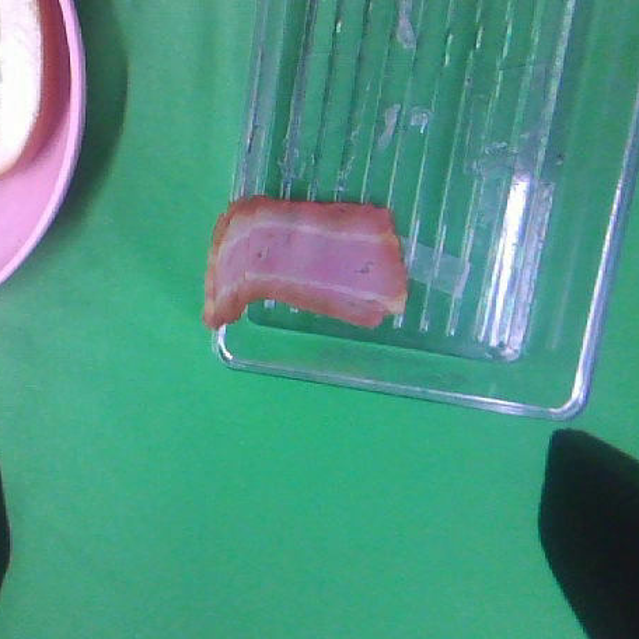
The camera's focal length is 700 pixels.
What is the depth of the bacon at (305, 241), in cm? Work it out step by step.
Real size: about 4.4 cm
Opposite edges: (305, 202), (305, 308)
Size in pixels = 308 - 202 = 106 px
Distance = focal length * real size / size in pixels = 700 * 4.4 / 106 = 29.1 cm
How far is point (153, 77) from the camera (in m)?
0.286
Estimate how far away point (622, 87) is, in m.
0.276
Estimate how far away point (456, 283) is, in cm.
29.1
